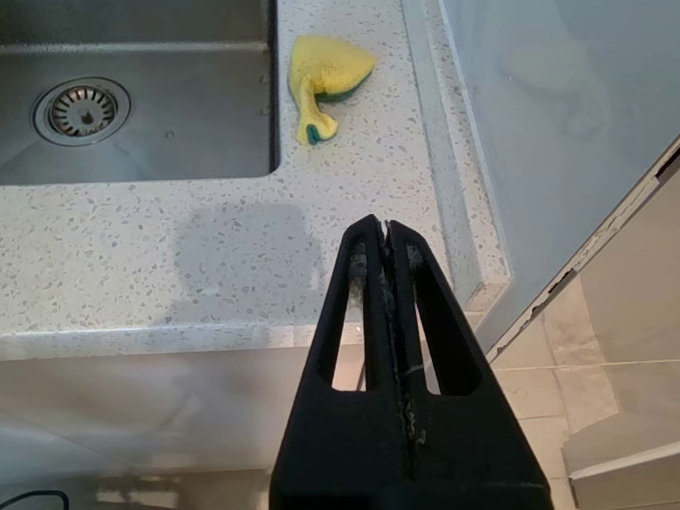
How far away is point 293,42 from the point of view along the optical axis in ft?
1.36

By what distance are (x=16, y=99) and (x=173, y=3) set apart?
23.4cm

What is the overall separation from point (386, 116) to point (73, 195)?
21.7 cm

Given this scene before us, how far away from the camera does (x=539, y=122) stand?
0.815 feet

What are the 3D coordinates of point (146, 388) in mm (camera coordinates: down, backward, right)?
(95, -372, -139)

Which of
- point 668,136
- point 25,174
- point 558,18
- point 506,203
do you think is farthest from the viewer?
point 25,174

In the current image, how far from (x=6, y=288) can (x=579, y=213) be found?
30.6cm

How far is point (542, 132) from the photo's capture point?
248mm

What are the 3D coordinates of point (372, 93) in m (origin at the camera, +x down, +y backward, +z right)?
(-0.120, -0.390, 0.025)

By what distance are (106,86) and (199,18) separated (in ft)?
0.50

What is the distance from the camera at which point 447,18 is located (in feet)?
1.20

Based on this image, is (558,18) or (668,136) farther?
(558,18)

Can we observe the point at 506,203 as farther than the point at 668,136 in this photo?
Yes

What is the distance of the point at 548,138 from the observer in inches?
9.57

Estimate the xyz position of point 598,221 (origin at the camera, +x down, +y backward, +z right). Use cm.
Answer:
(-1.3, -21.2, 10.4)

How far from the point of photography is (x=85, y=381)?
354 millimetres

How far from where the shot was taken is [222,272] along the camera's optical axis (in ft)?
1.01

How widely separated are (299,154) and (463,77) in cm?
11.8

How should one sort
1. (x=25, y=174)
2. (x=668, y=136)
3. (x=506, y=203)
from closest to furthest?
(x=668, y=136)
(x=506, y=203)
(x=25, y=174)

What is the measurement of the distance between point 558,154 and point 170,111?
1.805 feet

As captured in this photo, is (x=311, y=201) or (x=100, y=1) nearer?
(x=311, y=201)

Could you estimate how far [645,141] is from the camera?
0.588ft

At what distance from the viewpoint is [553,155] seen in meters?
0.24
